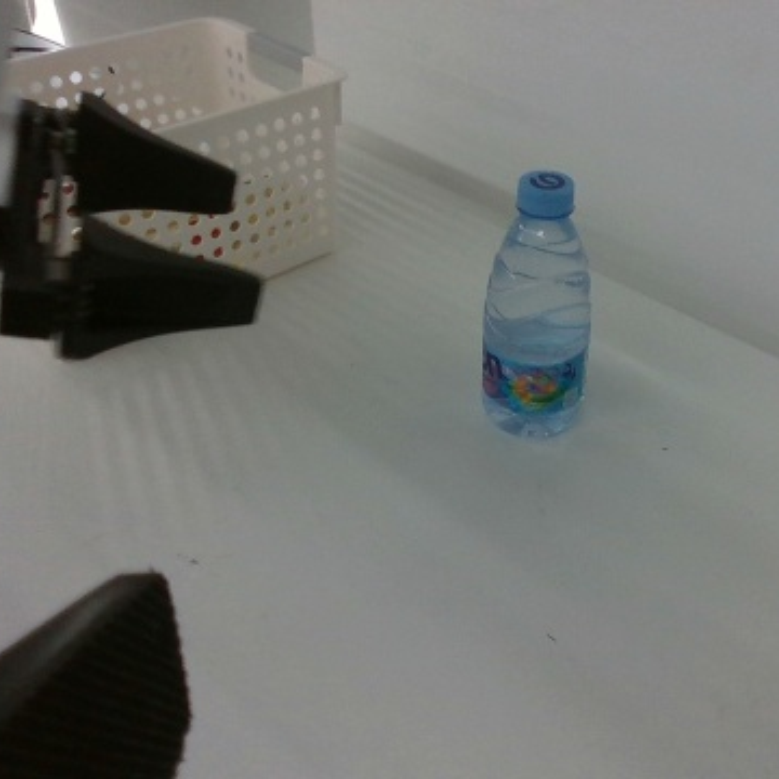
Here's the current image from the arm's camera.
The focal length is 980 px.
Prompt: will need to grip the bottle, how wide is it
(Unit: cm)
Response: 6.2cm

Prompt: what length is the bottle
(Unit: cm)
Response: 16.5cm

